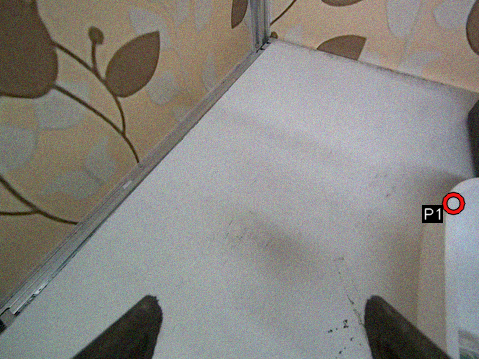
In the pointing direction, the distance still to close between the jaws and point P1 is 10.9 cm.
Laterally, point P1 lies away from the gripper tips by 17.9 cm to the right.
